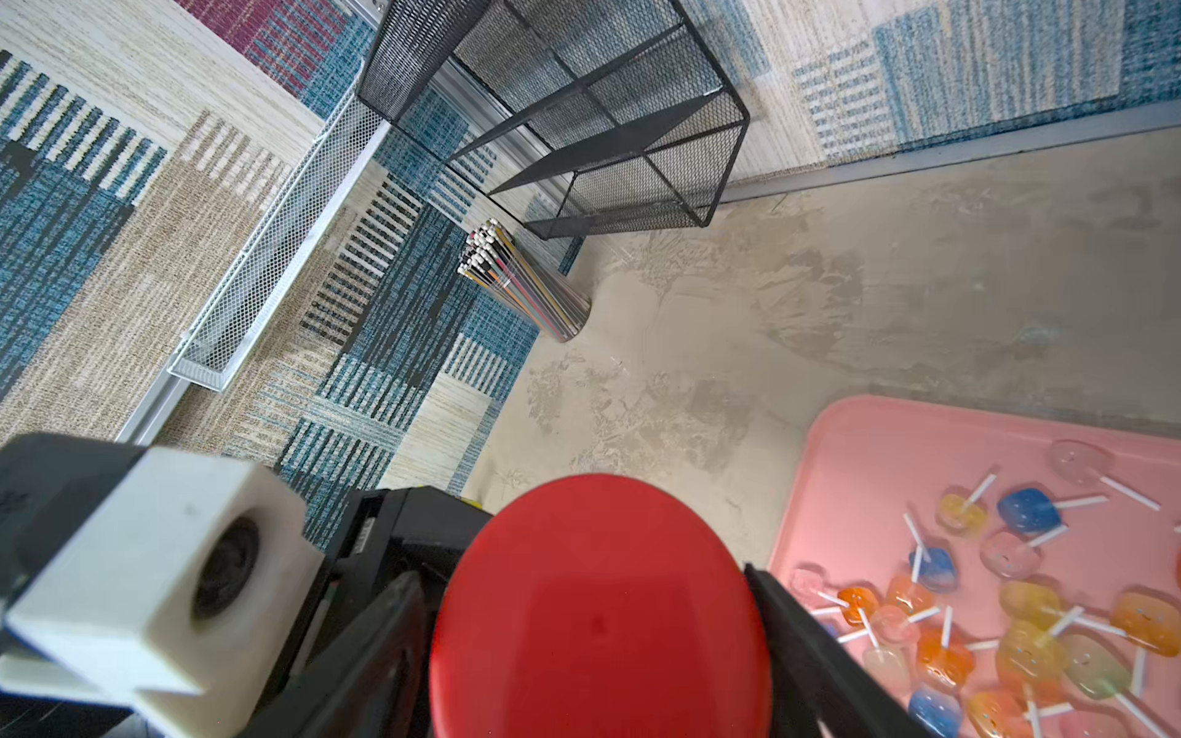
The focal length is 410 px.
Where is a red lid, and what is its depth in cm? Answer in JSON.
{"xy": [600, 626], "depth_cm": 8.0}
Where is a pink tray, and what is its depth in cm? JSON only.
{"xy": [887, 452], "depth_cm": 29.3}
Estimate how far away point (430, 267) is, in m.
0.675
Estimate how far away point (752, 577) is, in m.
0.090
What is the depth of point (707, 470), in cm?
38.6
